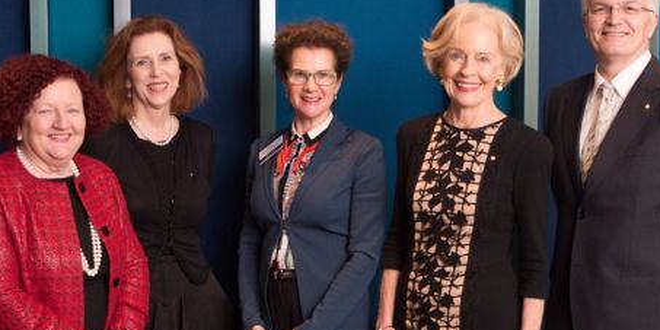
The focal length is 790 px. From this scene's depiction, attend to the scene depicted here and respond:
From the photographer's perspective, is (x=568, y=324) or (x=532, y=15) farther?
(x=532, y=15)

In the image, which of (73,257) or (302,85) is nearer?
(73,257)

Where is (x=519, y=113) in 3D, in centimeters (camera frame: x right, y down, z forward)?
(76, -21, 316)

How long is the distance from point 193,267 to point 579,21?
1.89m

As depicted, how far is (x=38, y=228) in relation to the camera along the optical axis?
198cm

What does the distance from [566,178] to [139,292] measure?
48.6 inches

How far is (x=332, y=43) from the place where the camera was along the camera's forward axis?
245 cm

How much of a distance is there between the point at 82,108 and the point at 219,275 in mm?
1044

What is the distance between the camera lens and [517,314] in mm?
2123

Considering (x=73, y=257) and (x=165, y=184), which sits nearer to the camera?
(x=73, y=257)

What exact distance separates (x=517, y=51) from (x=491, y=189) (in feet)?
1.32

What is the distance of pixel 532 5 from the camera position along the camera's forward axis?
3.13 meters

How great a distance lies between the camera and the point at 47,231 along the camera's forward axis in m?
1.99

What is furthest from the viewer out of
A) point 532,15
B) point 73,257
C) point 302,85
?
point 532,15

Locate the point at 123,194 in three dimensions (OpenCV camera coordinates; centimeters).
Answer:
(-61, 9, 233)

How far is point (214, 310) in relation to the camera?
98.9 inches

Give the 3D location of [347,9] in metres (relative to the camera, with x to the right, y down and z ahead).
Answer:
(0.07, -0.59, 3.03)

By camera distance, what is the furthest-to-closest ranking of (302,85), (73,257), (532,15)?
(532,15), (302,85), (73,257)

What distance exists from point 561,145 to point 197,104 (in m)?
1.22

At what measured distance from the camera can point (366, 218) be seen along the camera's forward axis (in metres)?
2.39

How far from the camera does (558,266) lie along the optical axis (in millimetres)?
2277

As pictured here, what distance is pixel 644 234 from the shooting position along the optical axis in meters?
2.08

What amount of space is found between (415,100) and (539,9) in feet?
2.10
